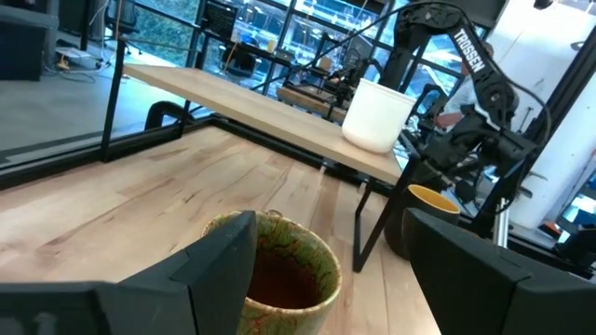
Of the surface at (127, 127) and the surface at (196, 313), which has the smaller depth? Use a full sentence.
For the surface at (127, 127) versus the surface at (196, 313), closer to the camera is the surface at (196, 313).
Of the surface at (207, 260) and the surface at (480, 183), which has the smaller depth? Use a full sentence.
For the surface at (207, 260) versus the surface at (480, 183), closer to the camera is the surface at (207, 260).
Of the surface at (197, 80) and the surface at (155, 114), which has the smaller depth? Use a full sentence.
For the surface at (197, 80) versus the surface at (155, 114), closer to the camera is the surface at (197, 80).
